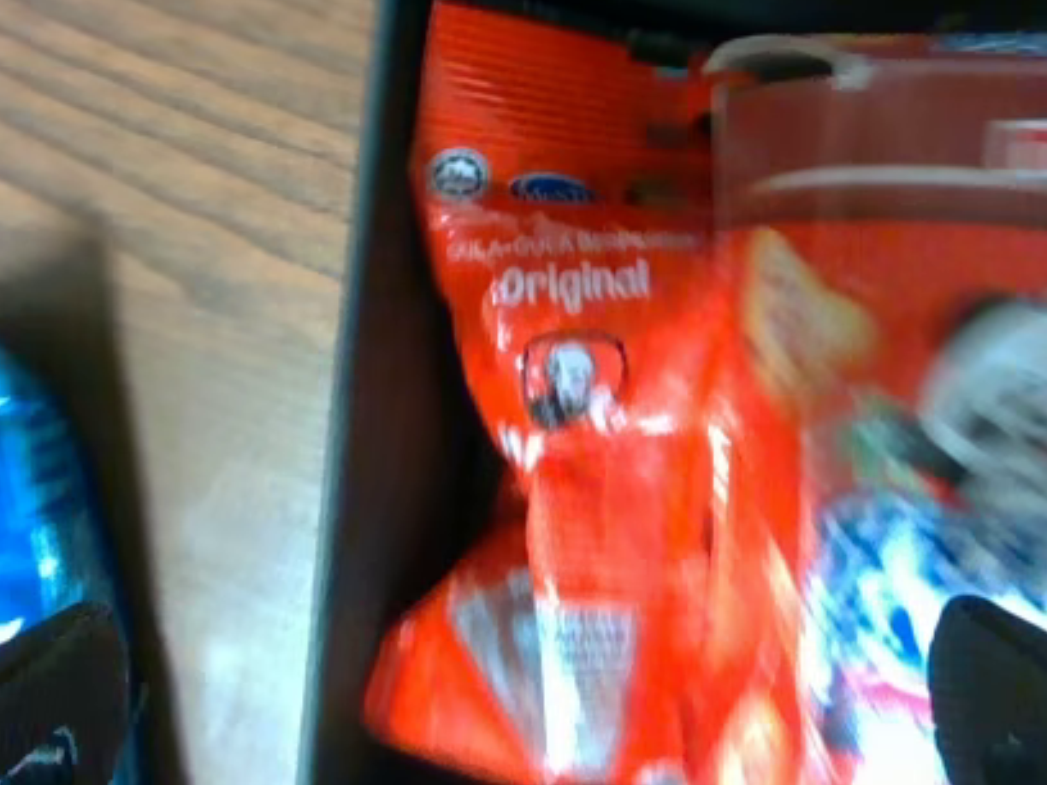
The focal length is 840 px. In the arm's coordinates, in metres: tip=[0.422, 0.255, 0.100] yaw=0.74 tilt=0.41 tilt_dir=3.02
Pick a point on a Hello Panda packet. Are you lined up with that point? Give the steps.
Hello Panda packet: pixel (1027, 355)
Spot straight below the gripper: (594, 532)
Error right in the picture: about 0.059 m
Error up in the picture: about 0.034 m
Picture right, in the arm's axes = (cos(yaw), sin(yaw)) = (cos(0.74), sin(0.74)) = (0.738, 0.674)
Picture up, in the arm's axes = (-sin(yaw), cos(yaw)) = (-0.674, 0.738)
Move = error right * picture right + error up * picture up = 0.059 * (0.738, 0.674) + 0.034 * (-0.674, 0.738) = (0.021, 0.065) m
Goal = tip + move = (0.422, 0.255) + (0.021, 0.065) = (0.443, 0.320) m
Distance to move = sqrt(0.021^2 + 0.065^2) = 0.068 m
Lined up (within 0.02 m)? 0.068 >= 0.02, so no
